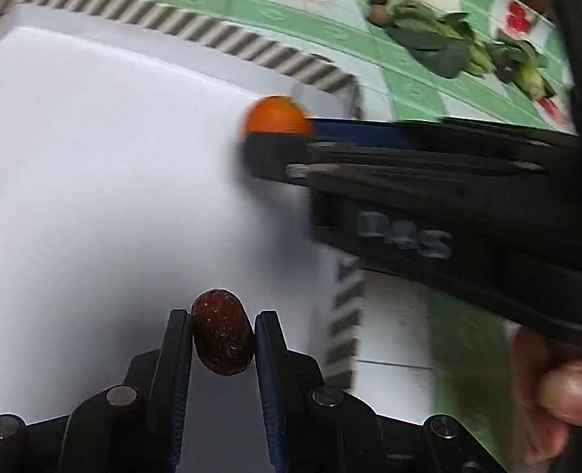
> Estimate the depth separation of the surface at (x=1, y=78) relative to the surface at (x=157, y=419). Reply in plain English.
Along the optical axis, the surface at (x=1, y=78) is offset behind the surface at (x=157, y=419) by 0.089 m.
